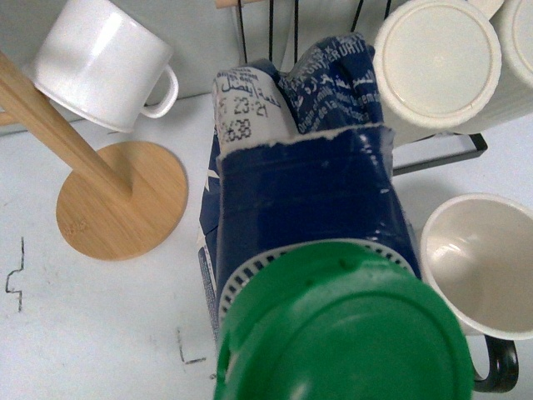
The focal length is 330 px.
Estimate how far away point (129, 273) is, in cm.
30.4
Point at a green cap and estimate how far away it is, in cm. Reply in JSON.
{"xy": [334, 324], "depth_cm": 5.8}
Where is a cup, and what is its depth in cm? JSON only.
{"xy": [98, 64], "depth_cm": 19.9}
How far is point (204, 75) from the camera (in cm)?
34.5
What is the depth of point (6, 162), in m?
0.360
